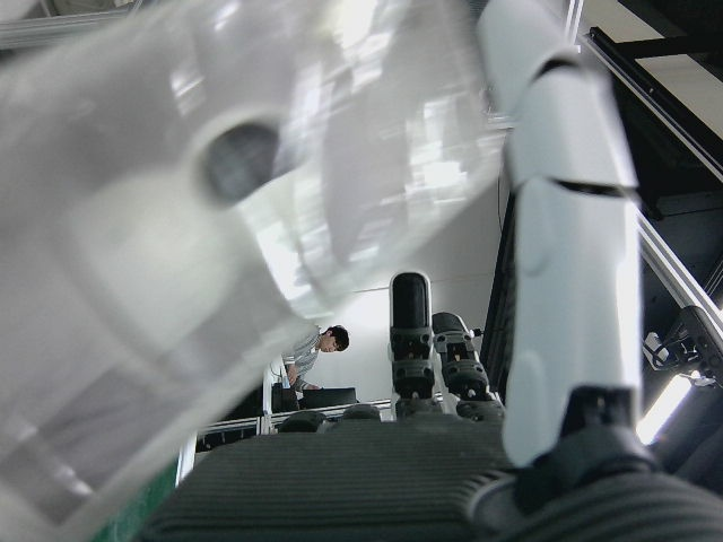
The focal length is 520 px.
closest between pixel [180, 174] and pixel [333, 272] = pixel [180, 174]
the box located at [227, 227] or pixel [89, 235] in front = pixel [89, 235]
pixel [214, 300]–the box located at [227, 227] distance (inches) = 0.8
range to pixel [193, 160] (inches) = 5.5
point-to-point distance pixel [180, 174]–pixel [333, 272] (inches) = 2.3
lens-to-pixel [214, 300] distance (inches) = 5.8
